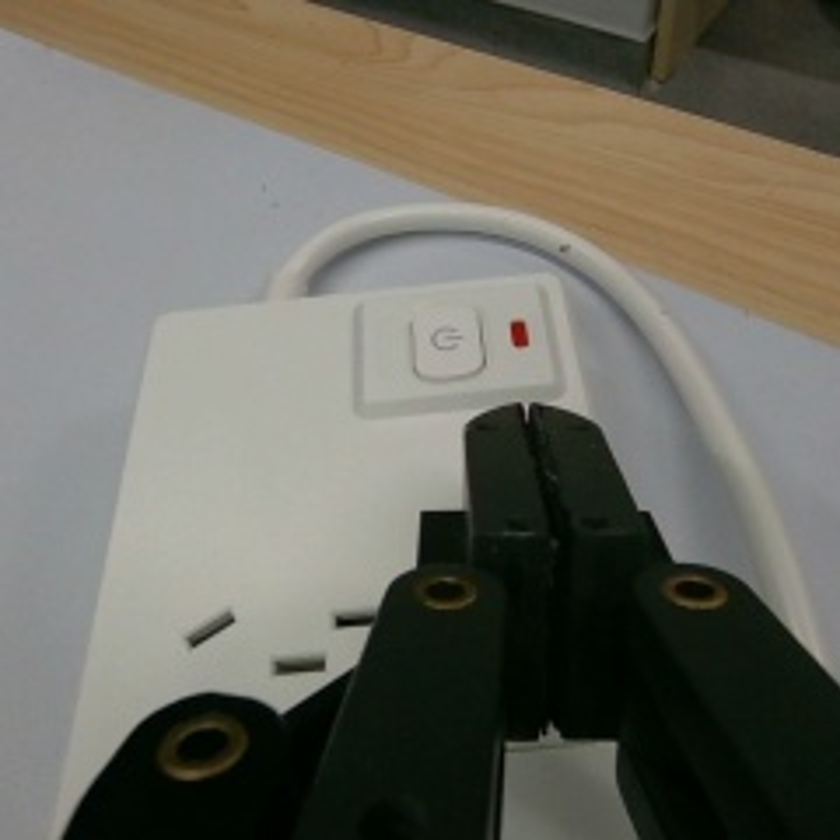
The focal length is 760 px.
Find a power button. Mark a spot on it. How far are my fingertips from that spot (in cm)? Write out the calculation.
Where the fingertips would meet: at (521, 463), depth ~ 11.2 cm
Power button: at (442, 323), depth ~ 14.6 cm
Ahead = object depth - fingertip depth = 14.6 - 11.2 = 3.4 cm
Right of the fingertips ~ -1.2 cm
Down from the fingertips ~ -2.5 cm
Straight-line distance = sqrt(ahead**2 + right**2 + down**2) = sqrt(3.4**2 + (-1.2)**2 + (-2.5)**2) = 4.4 cm
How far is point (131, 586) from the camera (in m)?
0.122
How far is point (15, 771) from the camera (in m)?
0.130
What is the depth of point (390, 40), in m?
0.299
